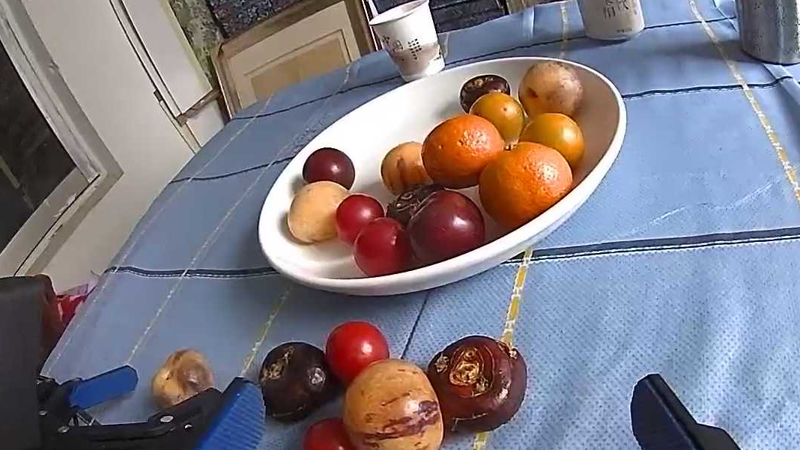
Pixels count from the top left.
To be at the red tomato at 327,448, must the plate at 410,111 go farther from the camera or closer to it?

Closer

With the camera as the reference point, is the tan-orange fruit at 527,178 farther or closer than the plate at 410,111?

Closer

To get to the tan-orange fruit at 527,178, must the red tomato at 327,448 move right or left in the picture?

Right

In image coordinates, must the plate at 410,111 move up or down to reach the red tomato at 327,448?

Down

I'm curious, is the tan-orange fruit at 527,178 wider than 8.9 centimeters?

No

